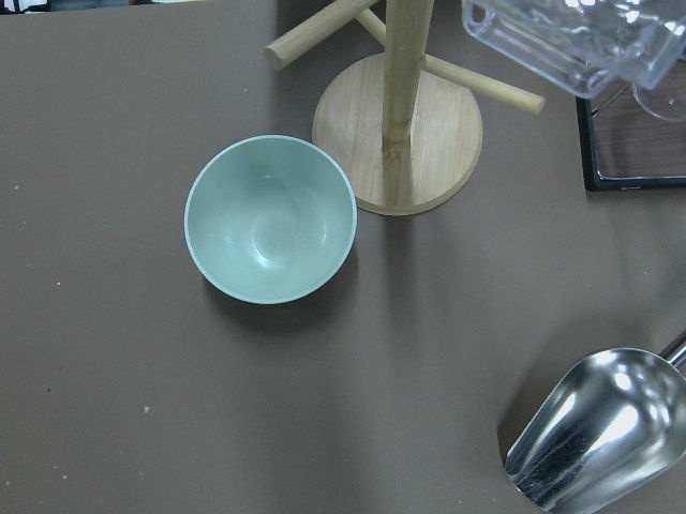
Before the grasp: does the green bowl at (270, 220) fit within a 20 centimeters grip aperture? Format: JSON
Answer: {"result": true}
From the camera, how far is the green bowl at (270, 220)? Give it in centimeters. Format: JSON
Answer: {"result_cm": 43.8}
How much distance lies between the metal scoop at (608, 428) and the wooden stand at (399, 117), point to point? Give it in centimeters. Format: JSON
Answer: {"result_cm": 29.2}
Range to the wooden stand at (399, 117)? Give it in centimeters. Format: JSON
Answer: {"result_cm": 38.5}
